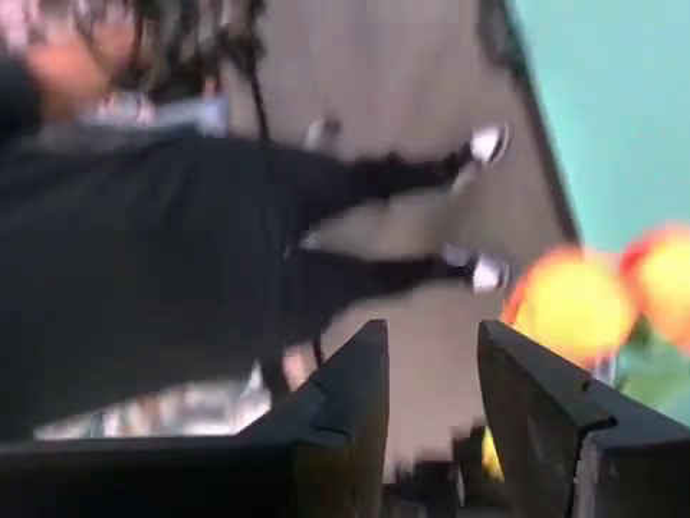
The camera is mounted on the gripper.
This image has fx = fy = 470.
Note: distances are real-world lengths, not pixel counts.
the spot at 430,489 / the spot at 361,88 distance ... 156.8cm
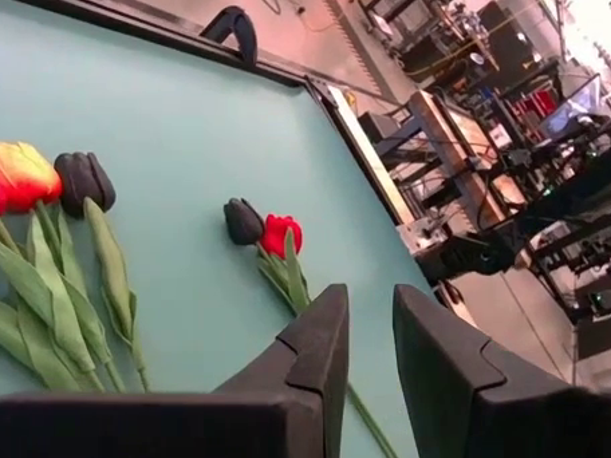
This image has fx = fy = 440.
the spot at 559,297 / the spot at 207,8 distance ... 251.1cm
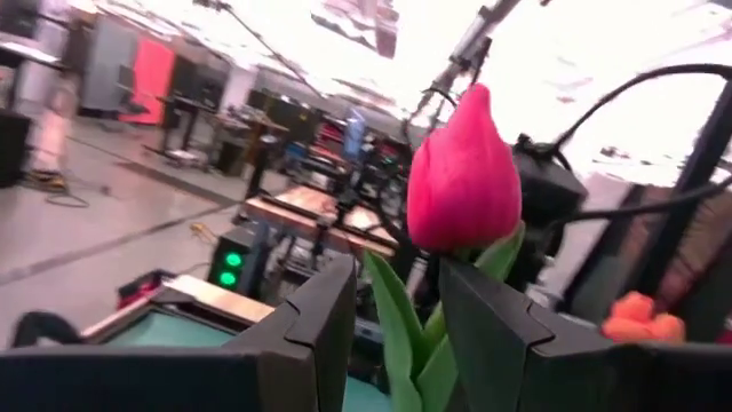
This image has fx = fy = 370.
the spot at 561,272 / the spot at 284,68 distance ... 425.9cm
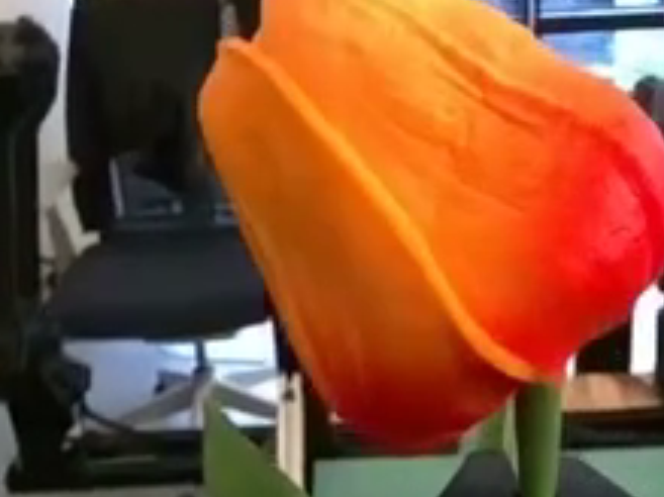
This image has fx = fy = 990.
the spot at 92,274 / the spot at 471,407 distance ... 240.3cm
